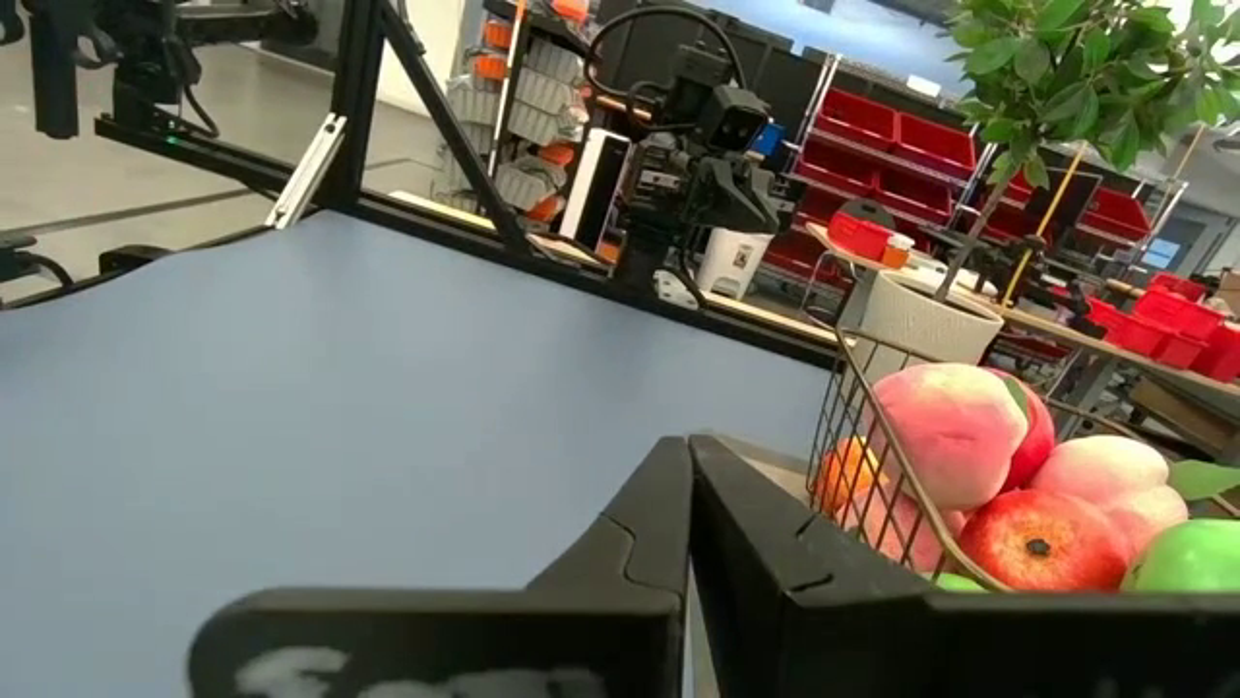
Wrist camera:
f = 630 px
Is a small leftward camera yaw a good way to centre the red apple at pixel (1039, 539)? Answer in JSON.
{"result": "no"}
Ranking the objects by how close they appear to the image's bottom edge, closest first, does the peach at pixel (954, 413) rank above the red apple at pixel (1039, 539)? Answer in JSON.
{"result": "no"}
